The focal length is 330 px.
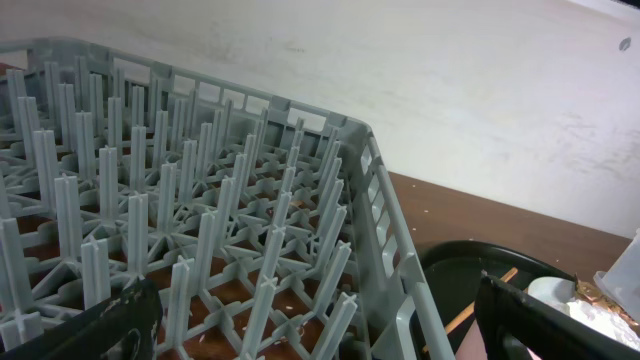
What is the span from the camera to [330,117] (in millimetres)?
526

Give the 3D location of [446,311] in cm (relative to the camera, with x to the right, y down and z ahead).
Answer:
(13.8, 14.3, 35.5)

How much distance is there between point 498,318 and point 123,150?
1.475 feet

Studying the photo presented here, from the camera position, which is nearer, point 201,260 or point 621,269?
point 201,260

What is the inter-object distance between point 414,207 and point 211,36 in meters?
0.45

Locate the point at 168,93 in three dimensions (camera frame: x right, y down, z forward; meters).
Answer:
(-0.231, -0.133, 0.490)

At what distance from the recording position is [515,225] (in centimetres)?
60.8

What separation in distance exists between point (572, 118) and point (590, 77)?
0.07 m

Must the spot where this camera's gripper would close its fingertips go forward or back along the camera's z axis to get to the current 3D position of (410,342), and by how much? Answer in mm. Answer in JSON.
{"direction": "forward", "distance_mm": 129}

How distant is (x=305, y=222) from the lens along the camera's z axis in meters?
0.40

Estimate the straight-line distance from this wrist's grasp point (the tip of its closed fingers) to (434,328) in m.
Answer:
0.14

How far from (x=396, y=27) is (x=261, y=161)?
311 millimetres

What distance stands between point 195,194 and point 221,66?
0.28m

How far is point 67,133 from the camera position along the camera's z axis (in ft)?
1.25

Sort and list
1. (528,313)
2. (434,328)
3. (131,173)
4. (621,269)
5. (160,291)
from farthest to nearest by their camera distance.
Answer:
(621,269) > (131,173) > (160,291) > (434,328) > (528,313)

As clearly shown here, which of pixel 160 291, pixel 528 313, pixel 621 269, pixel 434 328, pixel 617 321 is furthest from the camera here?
pixel 621 269

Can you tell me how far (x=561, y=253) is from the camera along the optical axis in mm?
563

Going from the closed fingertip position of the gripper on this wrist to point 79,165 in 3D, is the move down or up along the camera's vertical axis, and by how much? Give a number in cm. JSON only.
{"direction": "up", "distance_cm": 5.0}

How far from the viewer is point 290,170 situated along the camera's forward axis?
1.312 ft

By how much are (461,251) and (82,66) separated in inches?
23.99

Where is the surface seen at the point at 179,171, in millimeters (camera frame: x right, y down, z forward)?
(-160, -11, 367)

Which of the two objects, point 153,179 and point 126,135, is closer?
point 153,179

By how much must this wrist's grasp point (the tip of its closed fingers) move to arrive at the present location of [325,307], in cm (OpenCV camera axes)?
(0.5, 7.8, 19.2)

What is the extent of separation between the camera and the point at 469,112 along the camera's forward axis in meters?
0.60

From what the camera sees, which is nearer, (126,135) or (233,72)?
(126,135)

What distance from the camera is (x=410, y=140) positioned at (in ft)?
2.05

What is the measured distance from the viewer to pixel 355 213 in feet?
1.40
